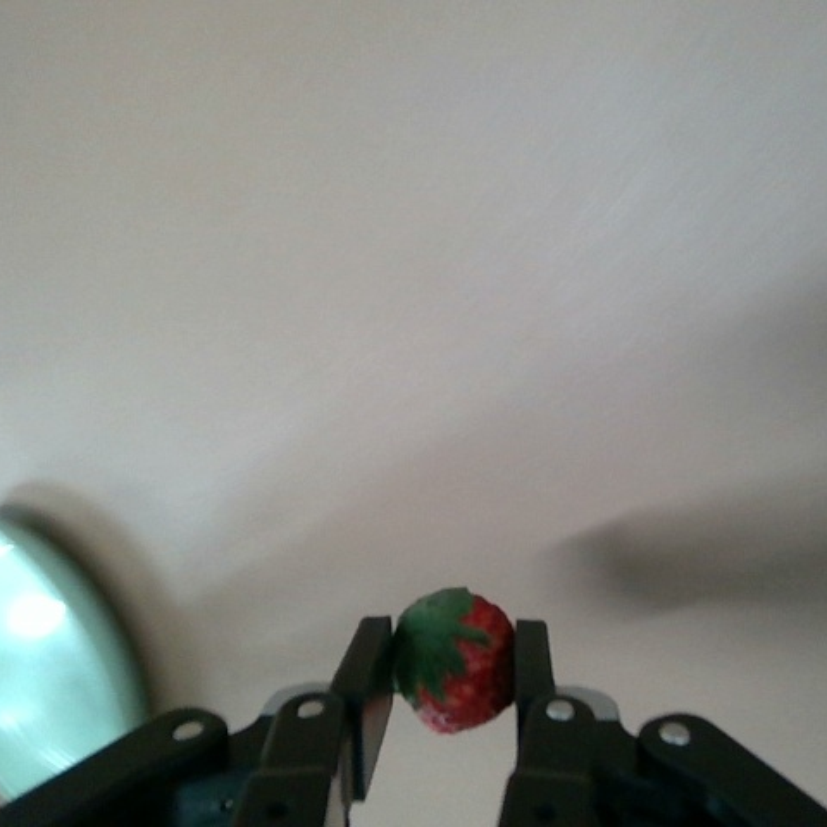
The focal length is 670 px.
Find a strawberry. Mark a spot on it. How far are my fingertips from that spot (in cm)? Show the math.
Where the fingertips would meet: at (456, 658), depth ≈ 16.4 cm
Strawberry: at (452, 638), depth ≈ 14.4 cm
Forward = object depth − fingertip depth = 14.4 − 16.4 = -2.0 cm
Right of the fingertips ≈ 0.0 cm
Down from the fingertips ≈ -1.2 cm
Distance = √(forward² + right² + down²) = √((-2.0)² + 0.0² + (-1.2)²) = 2.3 cm
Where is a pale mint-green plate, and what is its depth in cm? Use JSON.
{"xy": [42, 671], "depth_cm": 37.7}
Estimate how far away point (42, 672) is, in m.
0.38
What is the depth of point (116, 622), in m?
0.35
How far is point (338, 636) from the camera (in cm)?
27.3
